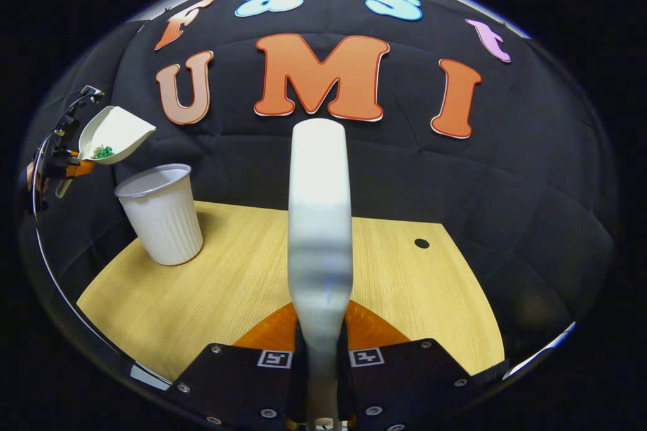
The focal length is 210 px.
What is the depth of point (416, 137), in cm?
40.4
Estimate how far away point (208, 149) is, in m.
0.495
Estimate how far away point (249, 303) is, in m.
0.311
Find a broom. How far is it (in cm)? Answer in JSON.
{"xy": [319, 215], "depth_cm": 10.5}
